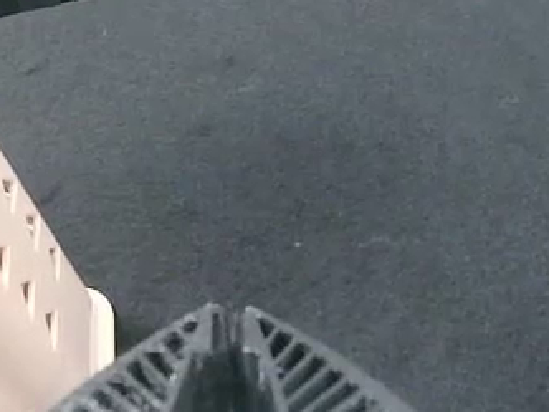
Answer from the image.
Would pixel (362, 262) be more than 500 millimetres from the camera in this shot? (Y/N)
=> N.
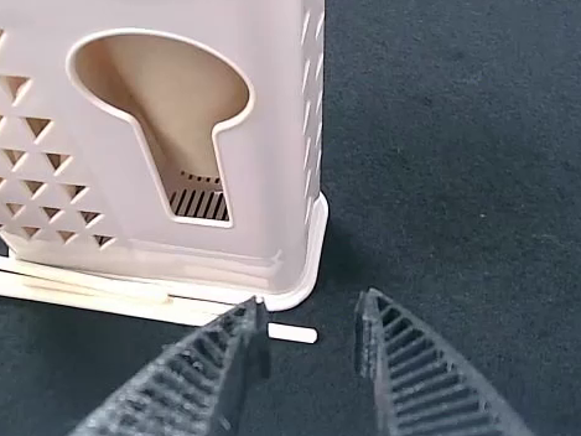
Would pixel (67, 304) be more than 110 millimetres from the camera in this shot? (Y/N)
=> Y.
